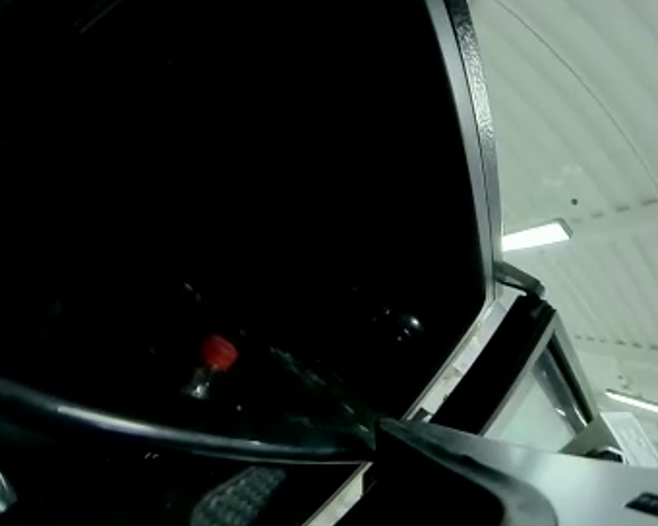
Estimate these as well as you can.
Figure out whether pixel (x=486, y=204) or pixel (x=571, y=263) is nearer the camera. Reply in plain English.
Pixel (x=486, y=204), I think.
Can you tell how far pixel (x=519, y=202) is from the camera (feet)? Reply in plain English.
Roughly 8.0 feet from the viewpoint.
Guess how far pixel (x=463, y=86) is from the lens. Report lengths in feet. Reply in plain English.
0.4 feet.
